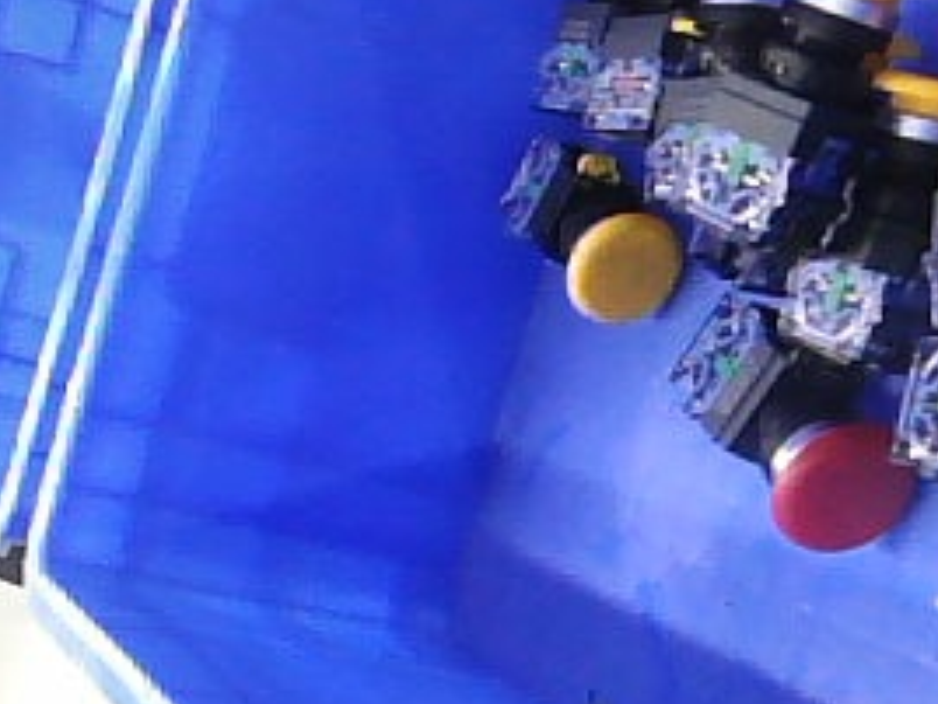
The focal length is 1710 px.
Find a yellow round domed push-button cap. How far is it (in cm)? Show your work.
Position in the image: (628, 264)
Endpoints: (568, 266), (684, 266)
Size in pixels = 684 - 568 = 116 px
Real size ≈ 3.6 cm
Distance = focal length * real size / size in pixels = 1710 * 3.6 / 116 = 53.1 cm
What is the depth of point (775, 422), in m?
0.464
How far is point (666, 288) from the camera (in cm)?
54.4
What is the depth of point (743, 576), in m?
0.485
